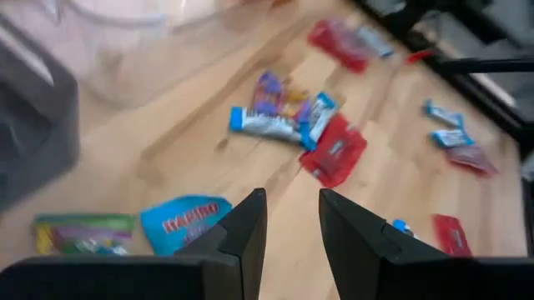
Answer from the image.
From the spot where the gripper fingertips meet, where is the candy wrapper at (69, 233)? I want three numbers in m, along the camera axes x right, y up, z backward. (-0.158, -0.041, -0.088)
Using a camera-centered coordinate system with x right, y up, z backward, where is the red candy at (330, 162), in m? (0.074, -0.012, -0.328)
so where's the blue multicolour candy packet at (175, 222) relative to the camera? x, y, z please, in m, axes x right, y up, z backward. (-0.079, -0.059, -0.228)
